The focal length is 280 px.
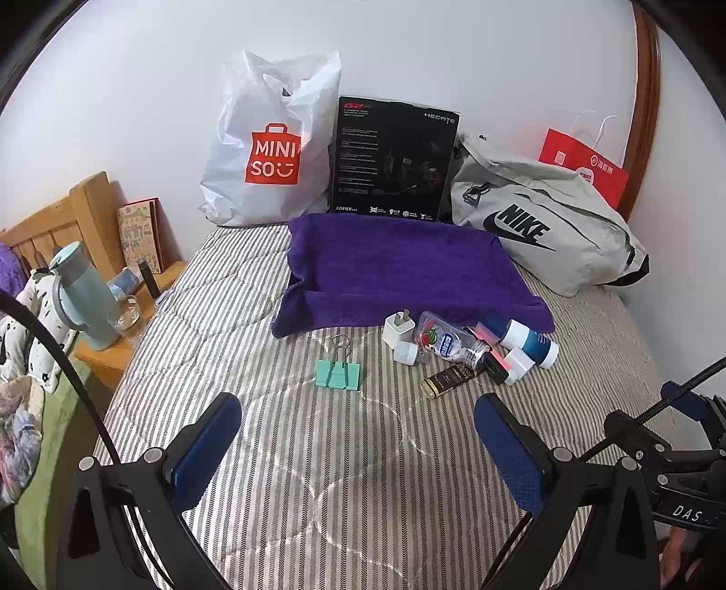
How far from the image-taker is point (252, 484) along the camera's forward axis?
0.623ft

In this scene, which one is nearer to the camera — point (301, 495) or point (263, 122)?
point (301, 495)

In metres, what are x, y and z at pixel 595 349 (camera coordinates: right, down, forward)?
(0.379, 0.055, 0.325)

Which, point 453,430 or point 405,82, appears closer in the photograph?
point 453,430

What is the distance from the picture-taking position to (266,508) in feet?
0.58

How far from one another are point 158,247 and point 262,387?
633 millimetres

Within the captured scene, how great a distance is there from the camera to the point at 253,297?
349 mm

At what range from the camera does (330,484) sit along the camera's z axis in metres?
0.20

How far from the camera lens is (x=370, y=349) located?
0.995ft

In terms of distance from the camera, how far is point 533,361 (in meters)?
0.27

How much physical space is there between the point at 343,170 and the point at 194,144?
38.1cm

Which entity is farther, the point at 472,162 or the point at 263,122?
the point at 472,162

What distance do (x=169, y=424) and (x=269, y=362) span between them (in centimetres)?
12.8

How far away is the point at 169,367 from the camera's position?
0.26 metres

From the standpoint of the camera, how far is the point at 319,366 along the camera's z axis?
0.27 m

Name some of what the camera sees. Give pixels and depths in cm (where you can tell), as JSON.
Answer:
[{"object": "green binder clip", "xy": [339, 371], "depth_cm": 26.4}, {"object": "black box", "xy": [395, 159], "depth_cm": 43.8}, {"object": "white charger plug", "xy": [399, 326], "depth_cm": 29.5}, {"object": "Miniso bag", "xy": [272, 145], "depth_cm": 35.8}, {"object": "clear plastic bottle", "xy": [447, 341]}]

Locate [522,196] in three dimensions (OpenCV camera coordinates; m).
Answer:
(0.296, -0.215, 0.409)

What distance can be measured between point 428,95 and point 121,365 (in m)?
0.84
